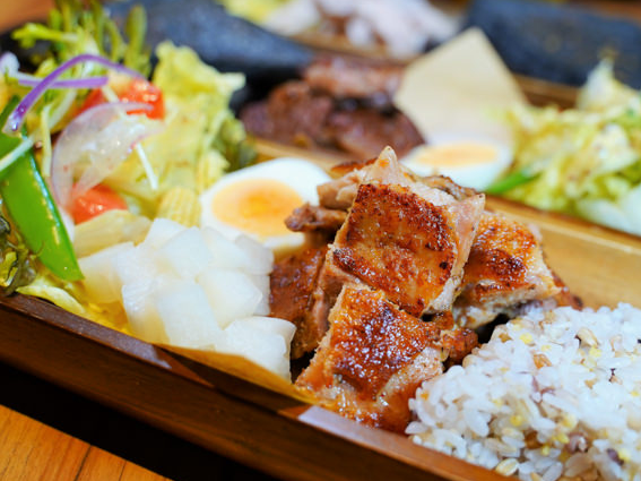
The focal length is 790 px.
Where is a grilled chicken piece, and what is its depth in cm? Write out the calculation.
Pixel: (404, 239)
Endpoints: (351, 207), (462, 274)
Span in the image = sqrt((462 - 351)**2 + (274 - 207)**2) = 130 px
Actual span ~ 3.9 cm
Depth = focal length * actual span / span in the image = 790 * 3.9 / 130 = 23.7 cm
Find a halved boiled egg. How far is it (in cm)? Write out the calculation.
Pixel: (262, 200)
Endpoints: (201, 220), (329, 179)
Span in the image = sqrt((329 - 201)**2 + (220 - 179)**2) = 134 px
Actual span ~ 5.2 cm
Depth = focal length * actual span / span in the image = 790 * 5.2 / 134 = 30.7 cm
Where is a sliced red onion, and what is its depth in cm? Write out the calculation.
Pixel: (50, 84)
Endpoints: (5, 122), (112, 60)
Span in the image = sqrt((112 - 5)**2 + (122 - 60)**2) = 124 px
Actual span ~ 4.3 cm
Depth = focal length * actual span / span in the image = 790 * 4.3 / 124 = 27.4 cm
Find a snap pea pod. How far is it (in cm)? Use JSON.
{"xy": [33, 204], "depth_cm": 25.7}
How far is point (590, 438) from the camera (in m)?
0.21
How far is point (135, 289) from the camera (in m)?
0.24
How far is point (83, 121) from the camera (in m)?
0.28
